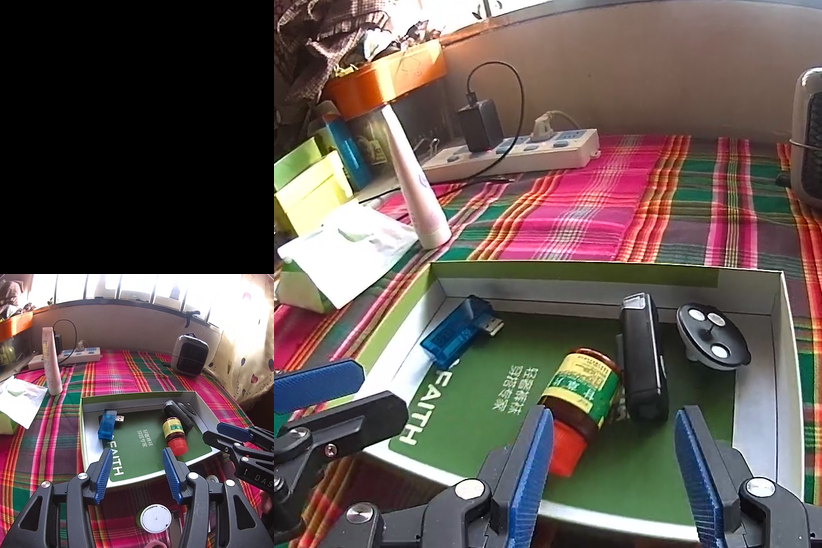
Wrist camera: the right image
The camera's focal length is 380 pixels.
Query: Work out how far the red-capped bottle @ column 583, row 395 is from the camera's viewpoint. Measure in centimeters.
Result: ~16.1 cm
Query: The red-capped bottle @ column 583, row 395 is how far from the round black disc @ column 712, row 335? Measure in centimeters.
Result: ~7.5 cm
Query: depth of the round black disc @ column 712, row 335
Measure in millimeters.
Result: ~179 mm
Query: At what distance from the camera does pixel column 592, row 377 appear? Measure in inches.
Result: ~6.6 in
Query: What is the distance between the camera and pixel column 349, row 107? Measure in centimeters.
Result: ~56.3 cm
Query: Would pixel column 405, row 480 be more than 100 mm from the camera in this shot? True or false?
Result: true
